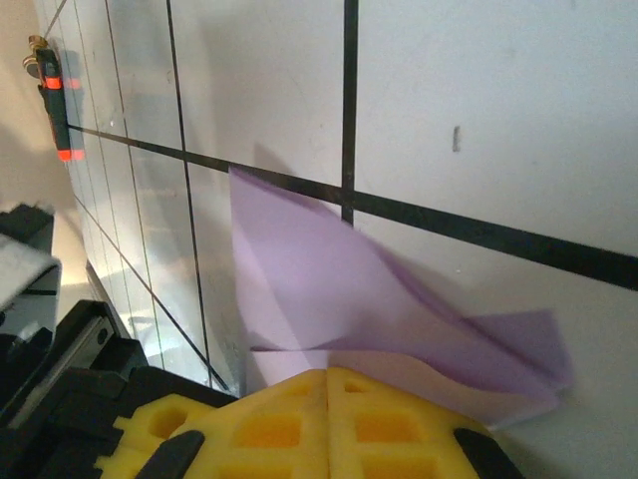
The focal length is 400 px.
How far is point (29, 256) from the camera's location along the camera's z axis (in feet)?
0.274

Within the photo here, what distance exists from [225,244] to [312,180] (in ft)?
0.202

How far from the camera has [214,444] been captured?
0.060 m

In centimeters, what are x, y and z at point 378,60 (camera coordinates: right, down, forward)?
(1.0, -3.2, 6.9)

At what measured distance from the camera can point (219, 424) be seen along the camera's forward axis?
0.066 metres

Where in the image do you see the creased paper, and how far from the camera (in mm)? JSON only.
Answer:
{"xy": [330, 279], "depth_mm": 93}

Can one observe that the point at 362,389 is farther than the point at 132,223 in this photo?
No

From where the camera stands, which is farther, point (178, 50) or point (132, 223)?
point (132, 223)

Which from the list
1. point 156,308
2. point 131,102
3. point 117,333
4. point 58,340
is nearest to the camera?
point 58,340

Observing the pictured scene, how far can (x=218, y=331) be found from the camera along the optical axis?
0.550 ft

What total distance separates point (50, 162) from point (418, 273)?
68.4 centimetres

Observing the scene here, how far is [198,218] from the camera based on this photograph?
16.0 cm

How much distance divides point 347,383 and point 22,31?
68.4 centimetres

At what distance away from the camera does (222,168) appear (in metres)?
0.131

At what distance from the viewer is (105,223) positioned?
376 mm

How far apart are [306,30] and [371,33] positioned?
0.020 meters

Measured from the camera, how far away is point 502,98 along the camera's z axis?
53 millimetres

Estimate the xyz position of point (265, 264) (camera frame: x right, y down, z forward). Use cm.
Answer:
(-1.6, 0.6, 11.8)
